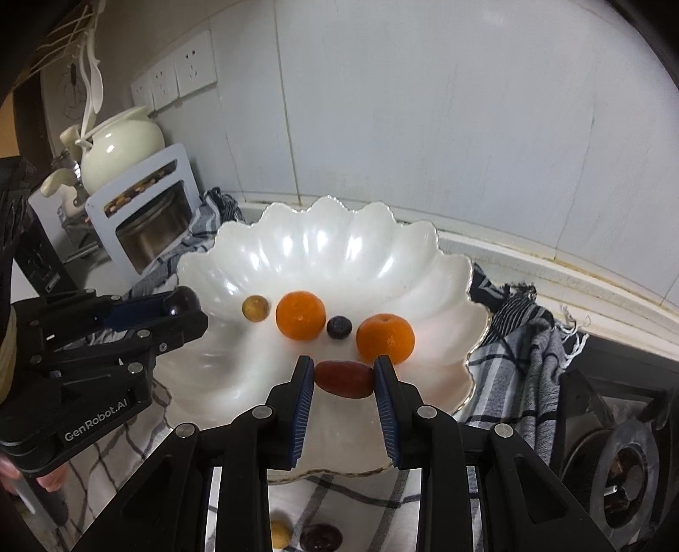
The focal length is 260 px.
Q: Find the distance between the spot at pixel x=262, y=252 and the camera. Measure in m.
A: about 0.29m
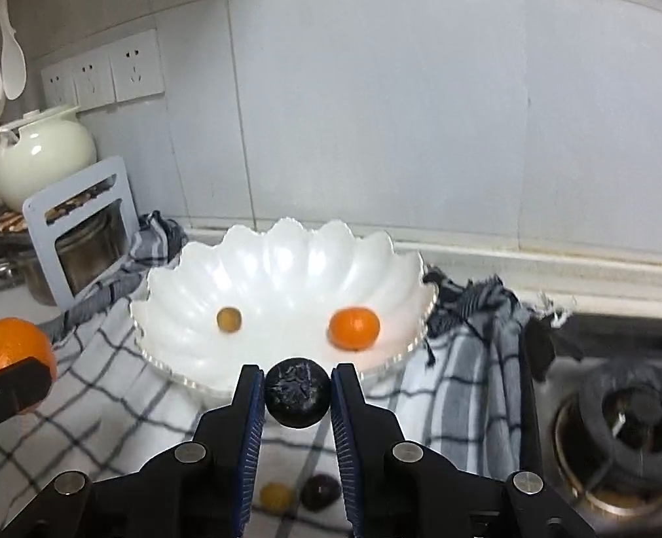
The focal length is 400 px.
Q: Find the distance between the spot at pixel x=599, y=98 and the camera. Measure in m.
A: about 0.34m
